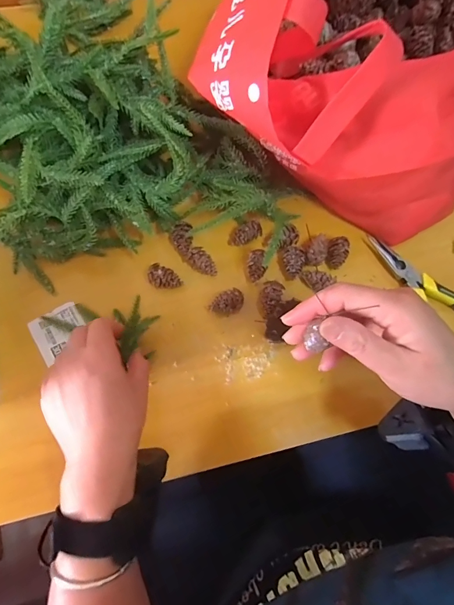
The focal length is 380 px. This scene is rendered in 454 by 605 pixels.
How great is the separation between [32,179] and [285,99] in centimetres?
21.7

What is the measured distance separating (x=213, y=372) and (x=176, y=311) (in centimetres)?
7.4

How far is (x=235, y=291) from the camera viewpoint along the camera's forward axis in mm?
378

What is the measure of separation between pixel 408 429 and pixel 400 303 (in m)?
0.11

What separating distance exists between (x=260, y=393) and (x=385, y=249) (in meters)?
0.21

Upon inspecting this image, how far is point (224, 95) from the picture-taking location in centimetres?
30.6

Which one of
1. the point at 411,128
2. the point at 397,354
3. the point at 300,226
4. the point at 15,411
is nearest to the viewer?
the point at 397,354

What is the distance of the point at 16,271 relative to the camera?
0.38 meters

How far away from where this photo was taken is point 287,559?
0.30 metres

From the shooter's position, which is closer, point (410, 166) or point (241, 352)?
point (410, 166)

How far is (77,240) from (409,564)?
0.35m

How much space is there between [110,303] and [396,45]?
0.32m

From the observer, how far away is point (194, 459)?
0.34m

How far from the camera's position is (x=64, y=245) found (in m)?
0.37

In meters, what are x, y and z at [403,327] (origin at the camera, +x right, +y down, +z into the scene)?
(0.105, 0.015, 0.227)

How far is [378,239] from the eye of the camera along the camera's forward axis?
1.374 ft

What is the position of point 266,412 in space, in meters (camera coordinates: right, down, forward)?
(0.039, 0.108, 0.371)

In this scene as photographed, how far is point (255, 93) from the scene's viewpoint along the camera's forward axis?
0.28m

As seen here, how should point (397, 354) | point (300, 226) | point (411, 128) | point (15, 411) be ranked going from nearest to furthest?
point (397, 354), point (411, 128), point (15, 411), point (300, 226)

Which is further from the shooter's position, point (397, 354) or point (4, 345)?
point (4, 345)

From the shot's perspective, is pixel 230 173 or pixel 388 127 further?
pixel 230 173

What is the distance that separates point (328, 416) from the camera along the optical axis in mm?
376

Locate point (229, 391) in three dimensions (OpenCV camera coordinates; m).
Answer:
(0.003, 0.087, 0.370)
